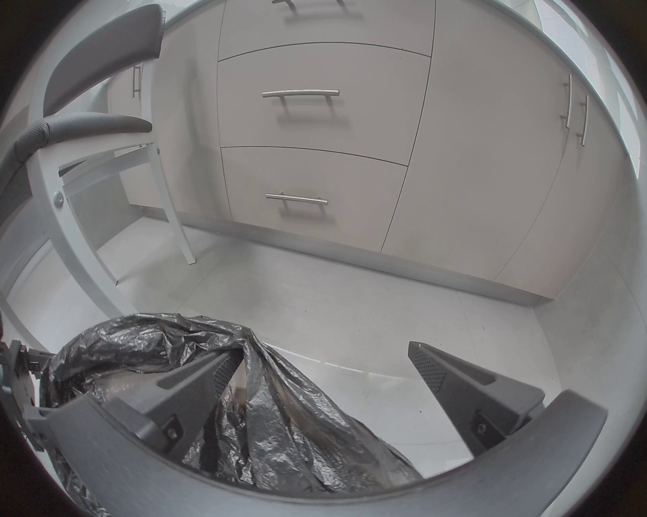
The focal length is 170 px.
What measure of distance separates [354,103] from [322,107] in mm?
61

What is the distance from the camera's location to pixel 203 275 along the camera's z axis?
471mm

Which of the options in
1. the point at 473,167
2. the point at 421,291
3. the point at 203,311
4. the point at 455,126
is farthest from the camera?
the point at 421,291

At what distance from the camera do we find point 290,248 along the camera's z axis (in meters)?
0.60

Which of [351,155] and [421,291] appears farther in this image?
[421,291]

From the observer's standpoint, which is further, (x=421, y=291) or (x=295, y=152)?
(x=421, y=291)

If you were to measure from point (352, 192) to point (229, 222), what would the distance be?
1.574ft

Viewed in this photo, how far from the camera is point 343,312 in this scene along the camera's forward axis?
43.2cm

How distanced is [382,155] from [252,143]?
291mm

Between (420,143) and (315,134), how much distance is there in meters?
0.21

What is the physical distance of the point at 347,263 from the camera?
575mm

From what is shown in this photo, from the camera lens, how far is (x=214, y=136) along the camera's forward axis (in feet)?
1.12

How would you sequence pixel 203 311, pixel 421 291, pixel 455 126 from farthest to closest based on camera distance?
pixel 421 291, pixel 203 311, pixel 455 126

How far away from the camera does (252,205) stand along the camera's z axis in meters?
0.45

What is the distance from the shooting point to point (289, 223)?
0.46m

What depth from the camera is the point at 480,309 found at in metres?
0.46

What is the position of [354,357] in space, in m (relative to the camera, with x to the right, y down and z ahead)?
(0.066, 0.213, 0.342)

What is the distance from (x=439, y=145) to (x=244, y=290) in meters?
0.57

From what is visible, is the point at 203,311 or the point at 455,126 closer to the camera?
the point at 455,126

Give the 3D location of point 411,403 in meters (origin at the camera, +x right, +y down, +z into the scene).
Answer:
(0.177, 0.292, 0.265)

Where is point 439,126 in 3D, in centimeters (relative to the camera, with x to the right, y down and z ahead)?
(21.4, -24.7, 23.7)

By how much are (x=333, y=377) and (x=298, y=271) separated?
311 mm

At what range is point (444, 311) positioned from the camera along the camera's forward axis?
44.9 centimetres
